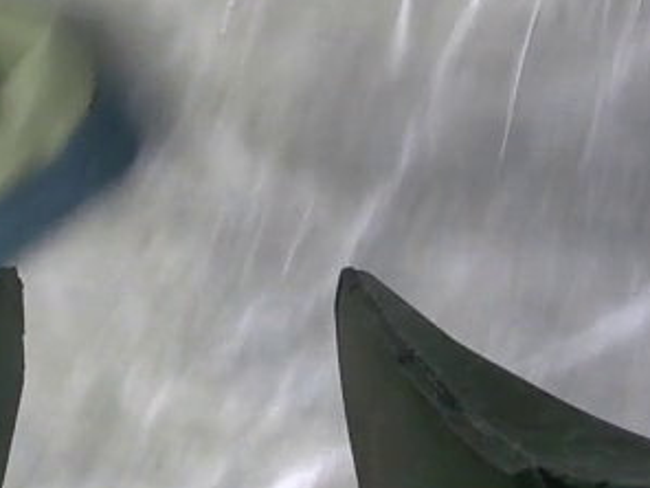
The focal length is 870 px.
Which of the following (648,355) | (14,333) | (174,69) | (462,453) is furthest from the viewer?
(648,355)

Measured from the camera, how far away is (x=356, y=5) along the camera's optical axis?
178 mm

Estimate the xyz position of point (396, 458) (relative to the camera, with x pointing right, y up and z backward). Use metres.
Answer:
(0.008, -0.025, -0.105)

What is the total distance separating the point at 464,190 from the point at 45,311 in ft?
0.345

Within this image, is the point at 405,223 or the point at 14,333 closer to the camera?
the point at 14,333

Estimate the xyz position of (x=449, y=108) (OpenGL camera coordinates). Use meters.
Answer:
(0.026, 0.029, -0.188)

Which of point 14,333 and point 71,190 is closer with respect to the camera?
point 14,333

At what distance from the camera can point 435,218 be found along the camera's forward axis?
199 millimetres

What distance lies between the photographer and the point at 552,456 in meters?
0.077

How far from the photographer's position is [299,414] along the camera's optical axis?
0.222 metres

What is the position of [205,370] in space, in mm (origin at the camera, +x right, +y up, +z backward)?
(-30, -31, -217)

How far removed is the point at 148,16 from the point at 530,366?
0.121m

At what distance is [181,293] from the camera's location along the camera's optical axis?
20.7 cm

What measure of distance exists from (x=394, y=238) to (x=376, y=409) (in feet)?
0.286

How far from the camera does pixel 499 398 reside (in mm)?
94

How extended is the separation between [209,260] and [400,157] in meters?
0.051

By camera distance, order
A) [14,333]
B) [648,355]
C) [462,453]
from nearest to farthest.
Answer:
[462,453] → [14,333] → [648,355]

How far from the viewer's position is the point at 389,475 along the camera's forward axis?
0.110 metres

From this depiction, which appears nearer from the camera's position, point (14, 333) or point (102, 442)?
point (14, 333)

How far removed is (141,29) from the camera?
0.180 meters

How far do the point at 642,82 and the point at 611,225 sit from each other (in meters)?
0.032

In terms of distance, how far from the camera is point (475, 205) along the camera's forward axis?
0.647 ft
